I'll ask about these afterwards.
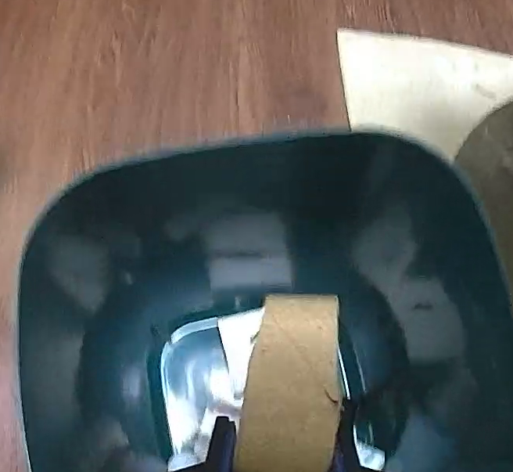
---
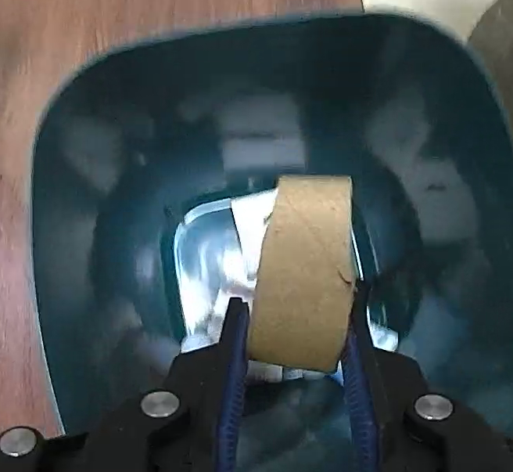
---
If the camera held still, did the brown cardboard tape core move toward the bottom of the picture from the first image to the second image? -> No
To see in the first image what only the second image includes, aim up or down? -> Down
